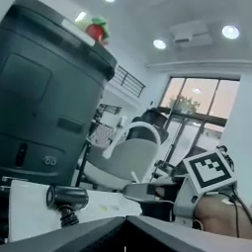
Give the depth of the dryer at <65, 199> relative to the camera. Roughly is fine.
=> 38 centimetres.
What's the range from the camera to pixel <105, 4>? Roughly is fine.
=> 451 centimetres.
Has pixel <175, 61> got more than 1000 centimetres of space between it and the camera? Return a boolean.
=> False
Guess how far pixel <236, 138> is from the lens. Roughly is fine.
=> 392 centimetres.
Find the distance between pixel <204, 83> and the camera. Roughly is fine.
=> 558 centimetres.
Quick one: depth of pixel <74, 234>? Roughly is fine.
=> 7 centimetres.
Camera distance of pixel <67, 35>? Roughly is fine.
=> 45 centimetres.
